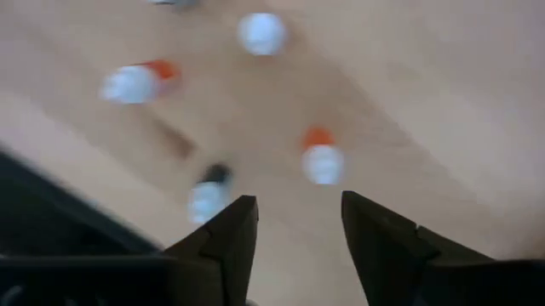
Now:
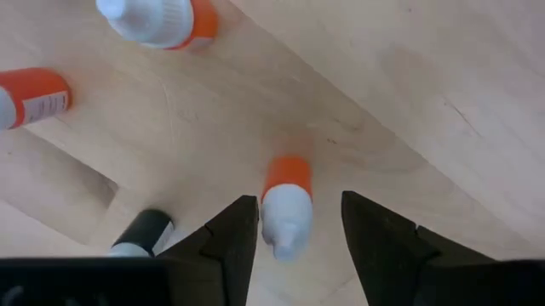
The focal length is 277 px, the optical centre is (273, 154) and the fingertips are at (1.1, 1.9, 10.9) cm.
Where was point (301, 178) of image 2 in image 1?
[328, 141]
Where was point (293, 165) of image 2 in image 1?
[321, 134]
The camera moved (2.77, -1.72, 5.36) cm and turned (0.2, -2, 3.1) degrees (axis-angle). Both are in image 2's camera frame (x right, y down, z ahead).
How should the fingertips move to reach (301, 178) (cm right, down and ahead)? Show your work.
In image 1: (328, 141)
Lens distortion: small
Corrected for the turn = (328, 141) rotated by (-0.2, 2, -3.1) degrees = (337, 139)
Disparity in y = 139 - 178 = -39 px
Pixels from centre = 139 - 154 = -15 px
Depth = (focal length * move down - pixels from centre * move ahead) / disparity = (277 * (-1.72) - (-15) * 5.36) / (-39) = (-476.44 - (-80.4)) / (-39) = -396.04 / (-39) = 10.2 cm
Right of the camera = (x - centre x) * depth / focal length = (301 - 273) * 10.2 / 277 = 1.0 cm
Down from the camera = (y - centre y) * depth / focal length = (178 - 154) * 10.2 / 277 = 0.9 cm
From the fingertips = (right, down, depth) - fingertips = (1.0, 0.9, 10.2) - (1.1, 1.9, 10.9) = (-0.1, -1.0, -0.7) cm
Between the fingers? maybe
